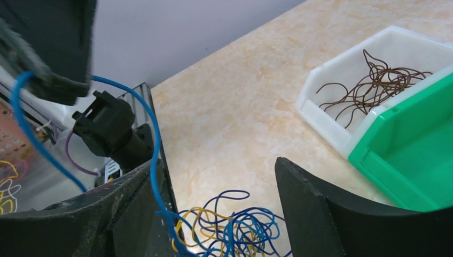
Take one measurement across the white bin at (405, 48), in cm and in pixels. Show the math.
Real span ≈ 18.5 cm
Opposite edges: (313, 127), (424, 36)
Apparent span = √((424 - 313)² + (127 - 36)²) = 144 px
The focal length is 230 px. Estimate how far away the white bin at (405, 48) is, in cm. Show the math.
Distance from the camera = focal length · real span / apparent span = 230 · 18.5 / 144 = 29.5 cm
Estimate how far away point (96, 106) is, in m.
0.361
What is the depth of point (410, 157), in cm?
28.3
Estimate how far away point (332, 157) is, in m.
0.325
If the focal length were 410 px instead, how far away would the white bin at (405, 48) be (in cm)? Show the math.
Distance from the camera = focal length · real span / apparent span = 410 · 18.5 / 144 = 52.7 cm
